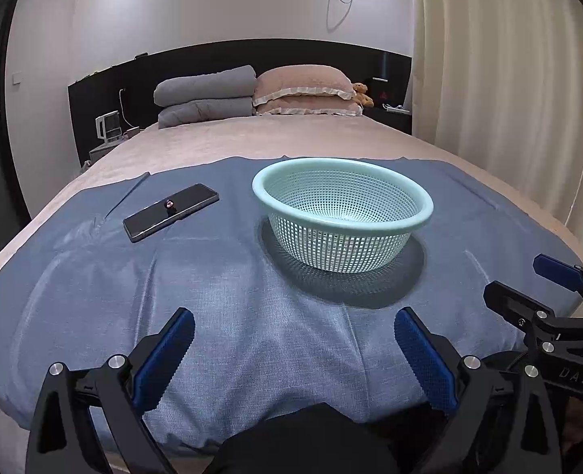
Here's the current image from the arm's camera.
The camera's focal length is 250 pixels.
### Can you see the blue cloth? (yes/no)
yes

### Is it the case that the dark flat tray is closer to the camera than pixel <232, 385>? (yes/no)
no

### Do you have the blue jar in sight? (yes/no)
no

